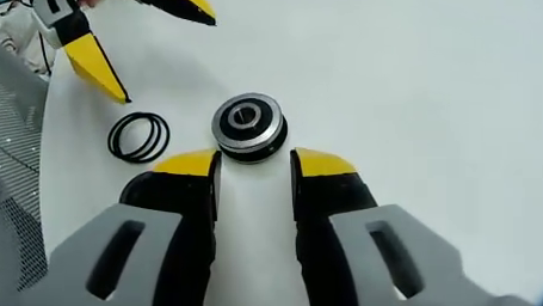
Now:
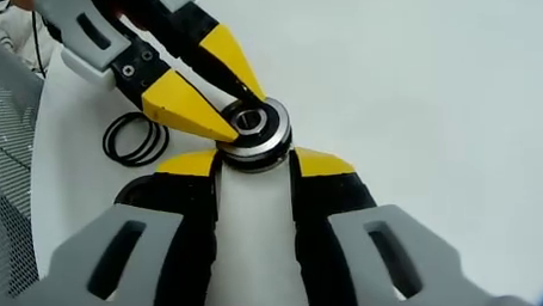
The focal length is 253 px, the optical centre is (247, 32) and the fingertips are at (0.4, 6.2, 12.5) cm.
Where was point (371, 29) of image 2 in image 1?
[364, 28]
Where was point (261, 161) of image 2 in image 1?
[256, 153]
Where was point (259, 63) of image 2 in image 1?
[257, 60]
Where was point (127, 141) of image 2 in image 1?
[130, 139]
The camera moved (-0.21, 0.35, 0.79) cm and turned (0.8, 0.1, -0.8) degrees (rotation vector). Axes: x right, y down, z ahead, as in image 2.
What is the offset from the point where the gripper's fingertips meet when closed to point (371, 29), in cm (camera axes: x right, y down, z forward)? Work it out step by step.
Match in image 1: (364, 28)
Lens distortion: too large to triangulate
Depth ≈ 20.7 cm
Right of the camera ≈ 11.1 cm
Down from the camera ≈ -0.3 cm
From the fingertips = (right, down, depth) - fingertips = (11.1, -0.3, 20.7) - (0.4, 6.2, 12.5) = (10.7, -6.5, 8.2) cm
Would closing now pinch that exact spot? no
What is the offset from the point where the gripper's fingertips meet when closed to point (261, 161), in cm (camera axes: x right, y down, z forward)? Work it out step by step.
Match in image 1: (256, 153)
Lens distortion: too large to triangulate
Depth ≈ 11.7 cm
Right of the camera ≈ 0.7 cm
Down from the camera ≈ 6.6 cm
From the fingertips = (right, down, depth) - fingertips = (0.7, 6.6, 11.7) - (0.4, 6.2, 12.5) = (0.3, 0.4, -0.8) cm
Would closing now pinch that exact spot? yes
